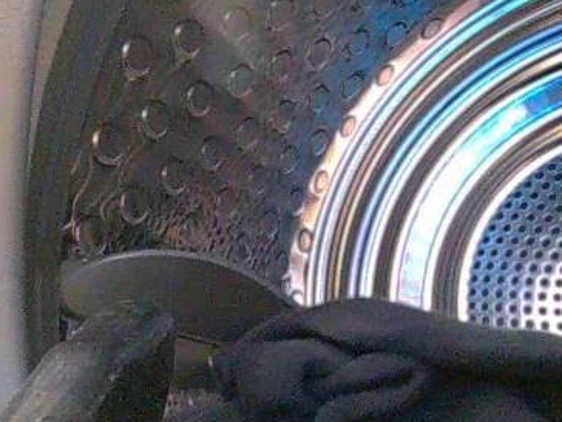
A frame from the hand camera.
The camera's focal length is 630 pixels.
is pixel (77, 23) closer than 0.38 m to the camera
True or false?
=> True
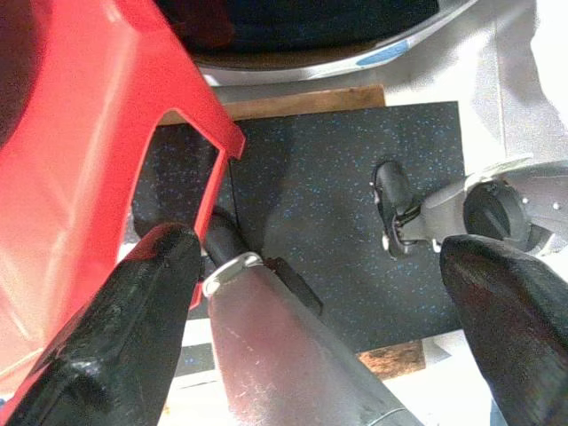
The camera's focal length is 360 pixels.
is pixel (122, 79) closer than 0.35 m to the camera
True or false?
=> True
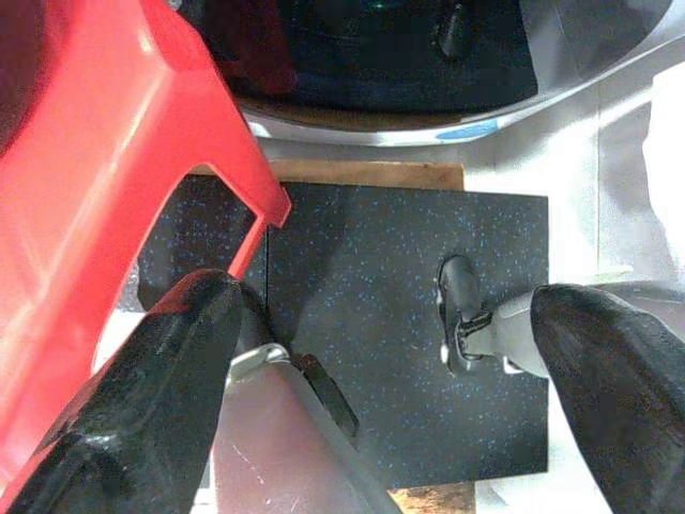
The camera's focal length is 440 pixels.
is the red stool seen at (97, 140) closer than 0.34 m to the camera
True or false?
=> True
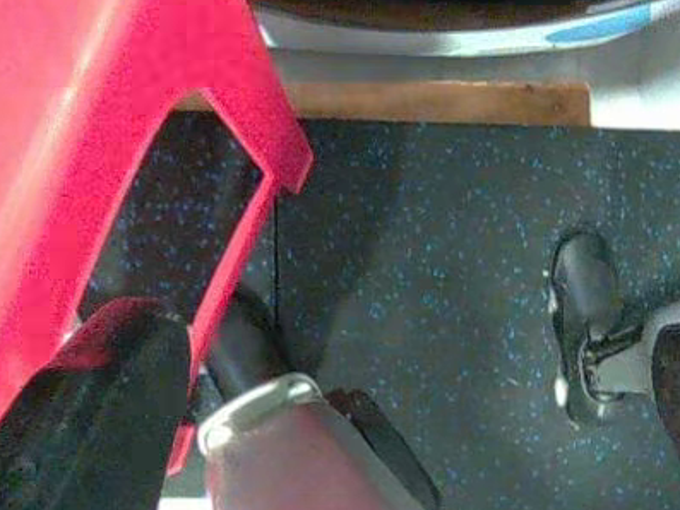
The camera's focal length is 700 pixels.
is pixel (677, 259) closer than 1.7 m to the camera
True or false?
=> True
